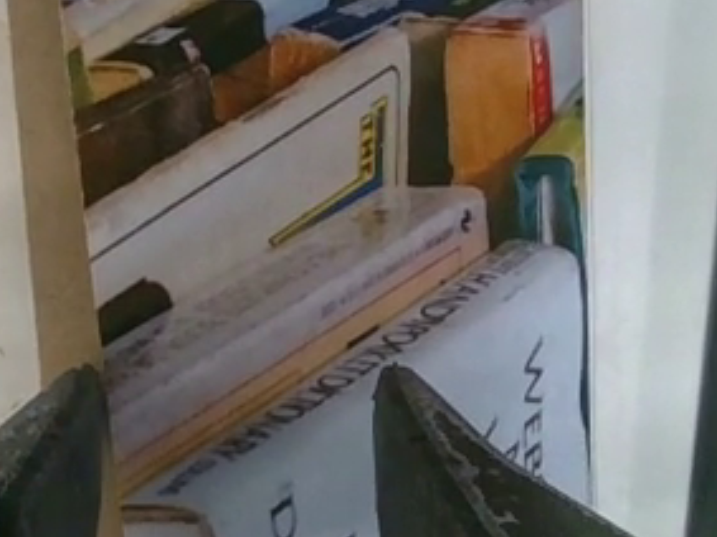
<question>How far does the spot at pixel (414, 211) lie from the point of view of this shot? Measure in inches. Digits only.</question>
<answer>6.2</answer>
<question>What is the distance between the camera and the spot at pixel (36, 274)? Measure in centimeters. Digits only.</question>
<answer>14.4</answer>
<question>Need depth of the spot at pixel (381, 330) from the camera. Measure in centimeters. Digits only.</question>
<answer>16.1</answer>
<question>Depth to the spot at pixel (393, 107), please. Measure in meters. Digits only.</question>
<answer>0.153</answer>
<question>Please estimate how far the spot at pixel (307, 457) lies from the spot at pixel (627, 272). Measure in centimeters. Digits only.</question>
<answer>5.6</answer>
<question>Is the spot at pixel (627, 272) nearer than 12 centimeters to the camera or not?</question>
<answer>No.</answer>
